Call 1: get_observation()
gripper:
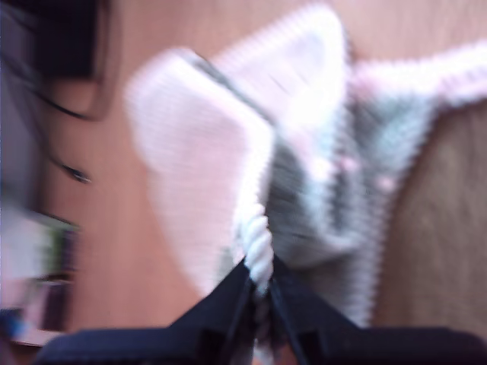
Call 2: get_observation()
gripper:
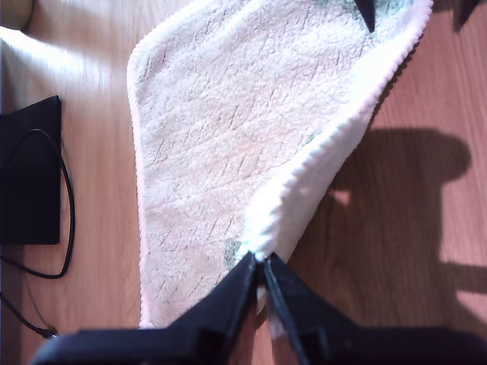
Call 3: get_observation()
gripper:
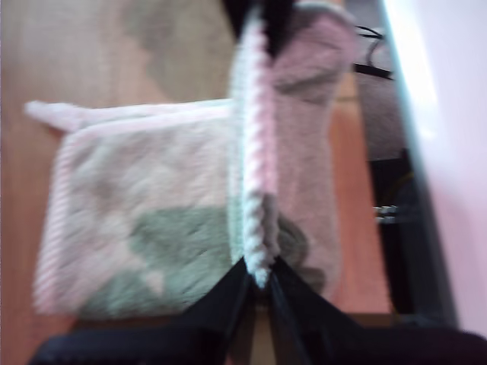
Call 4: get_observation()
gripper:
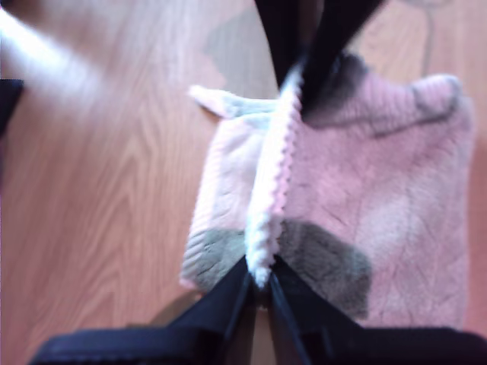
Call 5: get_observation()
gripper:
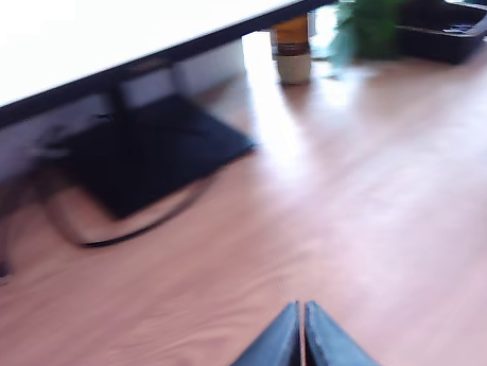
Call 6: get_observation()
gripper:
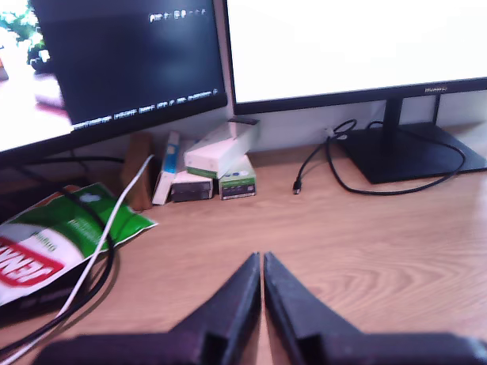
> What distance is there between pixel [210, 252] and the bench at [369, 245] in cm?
The segment joining pixel [210, 252] and the bench at [369, 245] has a length of 17.3 centimeters.
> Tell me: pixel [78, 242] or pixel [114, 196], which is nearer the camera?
Of pixel [78, 242] and pixel [114, 196], the shallower in depth is pixel [78, 242].
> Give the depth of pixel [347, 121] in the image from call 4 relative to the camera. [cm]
The distance from the camera to pixel [347, 121] in the image from call 4 is 19.0 centimeters.
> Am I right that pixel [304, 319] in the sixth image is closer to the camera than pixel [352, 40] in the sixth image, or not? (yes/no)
Yes
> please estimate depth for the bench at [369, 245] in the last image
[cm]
Looking through the camera, the bench at [369, 245] in the last image is about 38.4 centimeters away.
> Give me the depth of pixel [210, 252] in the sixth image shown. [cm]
The scene depth at pixel [210, 252] in the sixth image shown is 39.1 centimeters.
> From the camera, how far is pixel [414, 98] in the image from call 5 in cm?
Seen from the camera, pixel [414, 98] in the image from call 5 lies at a depth of 59.7 centimeters.
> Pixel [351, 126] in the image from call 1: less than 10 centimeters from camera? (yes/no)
No
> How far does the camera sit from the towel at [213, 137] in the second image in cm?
The estimated depth of the towel at [213, 137] in the second image from the camera is 28.5 centimeters.
